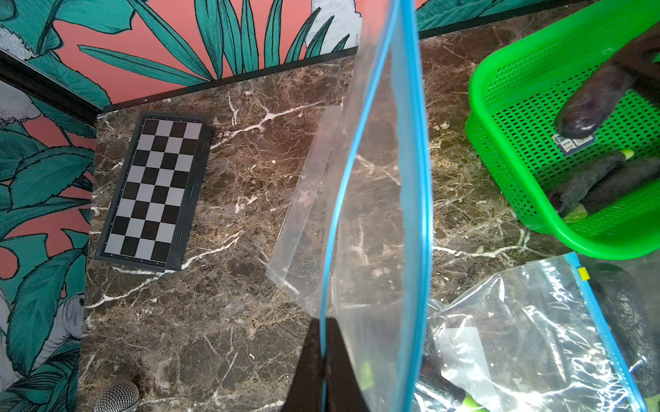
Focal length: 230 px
Seen from the wrist camera, is moving the green basket seen at [528, 78] toward the chessboard seen at [145, 233] a move to the right or to the left?
=> Left.
Taking the chessboard seen at [145, 233] as the reference point, is the eggplant seen at [569, 192] to the right or to the left in the picture?
=> Right.
To land on the eggplant seen at [569, 192], should the green basket seen at [528, 78] move up or down on screen?
=> Down.
Is the chessboard seen at [145, 233] thinner than 60 millimetres across? Answer yes or no.
=> No.
To get the green basket seen at [528, 78] to the chessboard seen at [145, 233], which way does it have to go in the frame: down or up?
=> Down.
